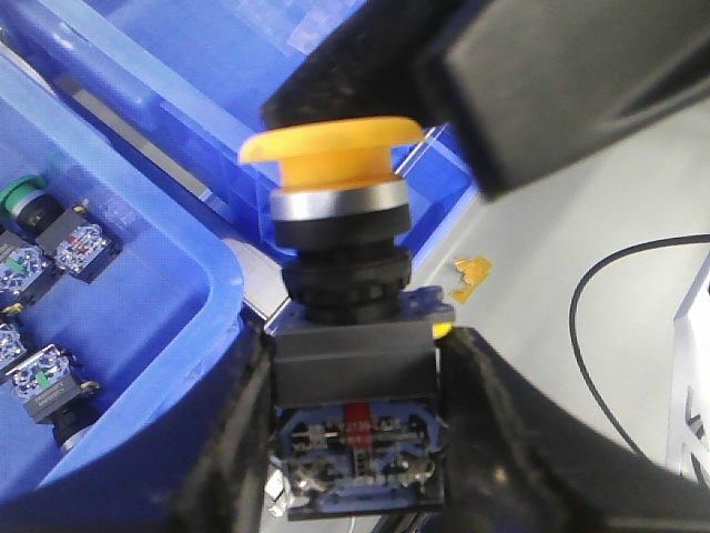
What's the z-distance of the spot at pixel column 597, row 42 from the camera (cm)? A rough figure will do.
10 centimetres

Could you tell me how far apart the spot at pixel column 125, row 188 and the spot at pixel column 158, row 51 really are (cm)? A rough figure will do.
24 centimetres

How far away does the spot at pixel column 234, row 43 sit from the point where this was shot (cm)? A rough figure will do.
47 centimetres

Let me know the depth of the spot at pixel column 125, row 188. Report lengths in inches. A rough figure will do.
10 inches

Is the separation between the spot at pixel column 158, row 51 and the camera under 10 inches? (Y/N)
N

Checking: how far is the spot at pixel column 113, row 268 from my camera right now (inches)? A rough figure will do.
16 inches

